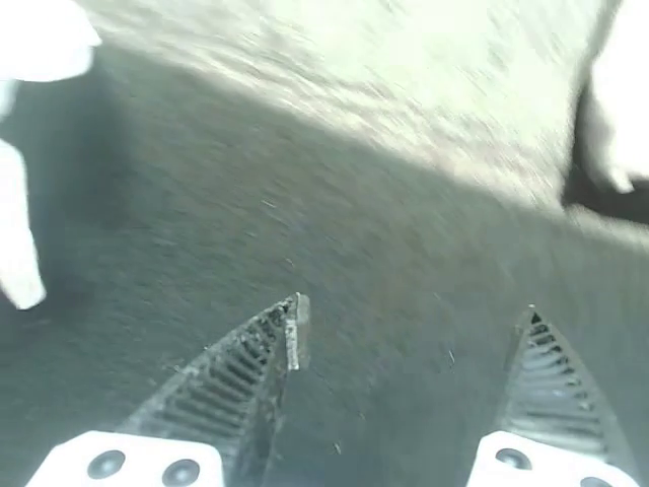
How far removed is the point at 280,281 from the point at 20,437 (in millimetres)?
141

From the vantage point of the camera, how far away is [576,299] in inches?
8.90

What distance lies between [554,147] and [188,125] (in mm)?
170

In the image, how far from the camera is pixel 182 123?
0.206 metres

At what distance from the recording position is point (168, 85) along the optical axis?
0.205 m

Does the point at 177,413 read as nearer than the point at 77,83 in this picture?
Yes

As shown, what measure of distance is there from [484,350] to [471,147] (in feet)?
0.321

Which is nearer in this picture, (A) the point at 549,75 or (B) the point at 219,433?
(B) the point at 219,433

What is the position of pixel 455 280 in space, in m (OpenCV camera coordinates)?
(0.065, 0.021, 0.221)

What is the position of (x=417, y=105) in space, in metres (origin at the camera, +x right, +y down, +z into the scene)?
(0.044, -0.061, 0.212)

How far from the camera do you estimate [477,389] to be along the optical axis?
22.7 centimetres

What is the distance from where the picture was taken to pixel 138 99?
0.673 feet

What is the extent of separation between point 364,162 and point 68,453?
0.547 feet

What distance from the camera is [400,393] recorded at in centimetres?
22.4

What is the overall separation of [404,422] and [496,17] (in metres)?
0.195

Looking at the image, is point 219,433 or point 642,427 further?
point 642,427

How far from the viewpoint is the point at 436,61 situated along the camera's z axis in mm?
211

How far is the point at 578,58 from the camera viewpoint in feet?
0.697

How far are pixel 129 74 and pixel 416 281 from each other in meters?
0.161

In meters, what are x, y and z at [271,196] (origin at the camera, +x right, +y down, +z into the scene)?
(-0.023, -0.019, 0.212)

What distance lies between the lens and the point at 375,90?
21.0 cm
